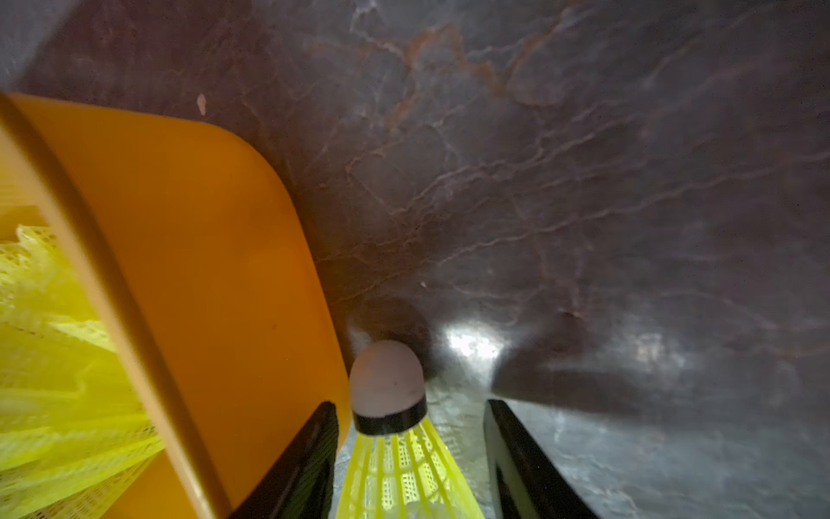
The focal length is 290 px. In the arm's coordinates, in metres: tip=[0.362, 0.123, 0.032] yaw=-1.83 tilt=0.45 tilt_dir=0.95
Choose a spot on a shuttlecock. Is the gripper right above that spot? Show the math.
Shuttlecock: at (388, 395)
Spot straight below the gripper: (411, 420)
Offset right in the picture ≈ -0.007 m
Offset up in the picture ≈ 0.010 m
Picture right, in the arm's axes = (cos(yaw), sin(yaw)) = (cos(-1.83), sin(-1.83)) = (-0.256, -0.967)
Picture up, in the arm's axes = (-sin(yaw), cos(yaw)) = (0.967, -0.256)
Move = offset right * picture right + offset up * picture up = -0.007 * (-0.256, -0.967) + 0.010 * (0.967, -0.256) = (0.011, 0.004) m
Goal = tip + move = (0.362, 0.123) + (0.011, 0.004) = (0.373, 0.127) m
Distance to move = sqrt(0.011^2 + 0.004^2) = 0.012 m
Lined up (within 0.02 m)? 0.012 < 0.02, so yes
